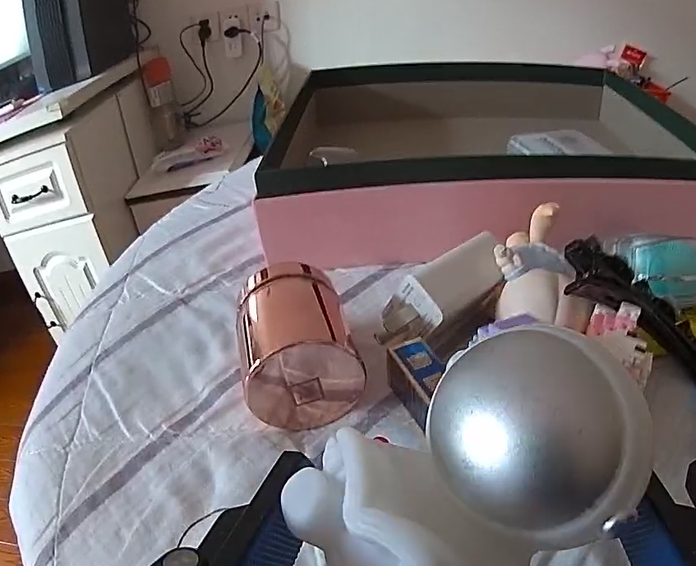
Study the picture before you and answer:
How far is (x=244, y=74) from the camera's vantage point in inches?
52.91

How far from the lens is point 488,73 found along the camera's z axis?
0.43 metres

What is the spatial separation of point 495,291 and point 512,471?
0.457 ft

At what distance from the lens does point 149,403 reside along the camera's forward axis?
0.21 m

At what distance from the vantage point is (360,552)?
80 mm

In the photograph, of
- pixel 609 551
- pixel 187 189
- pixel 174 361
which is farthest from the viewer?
pixel 187 189

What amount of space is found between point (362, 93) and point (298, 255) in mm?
235

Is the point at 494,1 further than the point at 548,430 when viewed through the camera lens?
Yes

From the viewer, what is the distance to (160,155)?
1.30 m

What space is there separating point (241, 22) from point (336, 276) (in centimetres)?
128.1

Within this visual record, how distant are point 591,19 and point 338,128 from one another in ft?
4.01

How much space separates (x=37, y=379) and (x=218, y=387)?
145.7 centimetres

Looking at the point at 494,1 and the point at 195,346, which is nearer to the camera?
the point at 195,346

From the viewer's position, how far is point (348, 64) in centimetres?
135.0

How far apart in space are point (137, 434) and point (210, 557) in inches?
5.25

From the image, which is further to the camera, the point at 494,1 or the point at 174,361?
the point at 494,1

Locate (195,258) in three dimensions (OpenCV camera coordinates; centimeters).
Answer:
(-9.3, -1.6, 29.8)

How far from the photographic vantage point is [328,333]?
18.4 centimetres

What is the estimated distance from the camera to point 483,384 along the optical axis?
8.6cm

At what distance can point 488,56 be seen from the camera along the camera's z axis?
4.320ft

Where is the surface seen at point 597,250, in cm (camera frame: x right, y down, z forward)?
(9.1, -1.3, 17.0)

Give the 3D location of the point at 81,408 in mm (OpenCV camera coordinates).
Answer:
(-128, 54, 209)

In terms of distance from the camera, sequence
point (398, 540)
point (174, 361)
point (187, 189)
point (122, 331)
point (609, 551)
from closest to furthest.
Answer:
point (398, 540) → point (609, 551) → point (174, 361) → point (122, 331) → point (187, 189)
